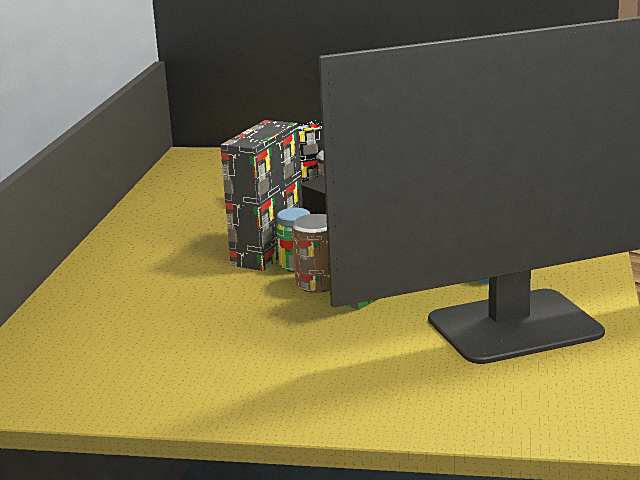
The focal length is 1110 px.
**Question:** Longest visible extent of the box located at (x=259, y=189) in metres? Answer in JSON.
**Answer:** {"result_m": 0.24}

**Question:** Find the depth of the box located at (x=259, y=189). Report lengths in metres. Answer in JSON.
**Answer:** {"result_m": 1.82}

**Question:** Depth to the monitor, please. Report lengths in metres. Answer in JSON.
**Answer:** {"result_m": 1.52}

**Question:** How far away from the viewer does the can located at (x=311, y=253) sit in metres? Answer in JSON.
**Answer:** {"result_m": 1.75}

